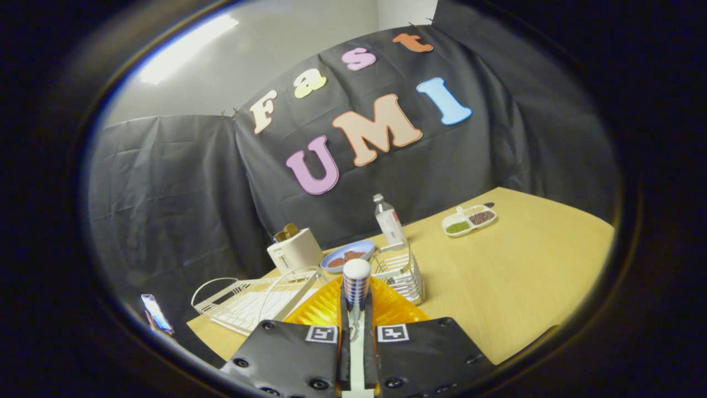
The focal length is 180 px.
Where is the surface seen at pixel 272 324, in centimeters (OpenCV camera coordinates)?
(-4.1, 6.4, 6.1)

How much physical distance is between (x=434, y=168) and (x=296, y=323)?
2.753 ft

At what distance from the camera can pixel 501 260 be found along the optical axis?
0.246 m

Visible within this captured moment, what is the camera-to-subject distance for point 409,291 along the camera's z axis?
0.246 m

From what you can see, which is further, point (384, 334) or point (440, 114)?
point (440, 114)

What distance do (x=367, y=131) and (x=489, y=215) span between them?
694 millimetres

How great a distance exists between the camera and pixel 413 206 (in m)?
0.852

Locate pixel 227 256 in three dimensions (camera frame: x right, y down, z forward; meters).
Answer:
(-0.734, 0.320, 0.778)

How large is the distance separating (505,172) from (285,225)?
49.96 inches

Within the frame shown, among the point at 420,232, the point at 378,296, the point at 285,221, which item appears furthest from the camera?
the point at 285,221

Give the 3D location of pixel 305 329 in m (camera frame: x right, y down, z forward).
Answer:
(-0.024, 0.064, 0.061)

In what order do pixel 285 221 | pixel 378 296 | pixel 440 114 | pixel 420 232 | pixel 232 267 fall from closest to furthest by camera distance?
pixel 378 296
pixel 420 232
pixel 440 114
pixel 232 267
pixel 285 221

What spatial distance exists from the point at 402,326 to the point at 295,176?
105.7cm

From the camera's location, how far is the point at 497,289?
18.9 cm

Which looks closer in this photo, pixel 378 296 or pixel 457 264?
pixel 378 296

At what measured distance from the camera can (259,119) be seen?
39.68 inches

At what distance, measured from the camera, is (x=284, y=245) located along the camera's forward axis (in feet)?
1.827

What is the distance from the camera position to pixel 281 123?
3.151 ft

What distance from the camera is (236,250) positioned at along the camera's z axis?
0.838 metres

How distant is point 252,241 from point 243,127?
966mm

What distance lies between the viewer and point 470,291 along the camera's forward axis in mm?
222

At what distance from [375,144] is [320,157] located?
314mm

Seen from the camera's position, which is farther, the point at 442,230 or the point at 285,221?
the point at 285,221
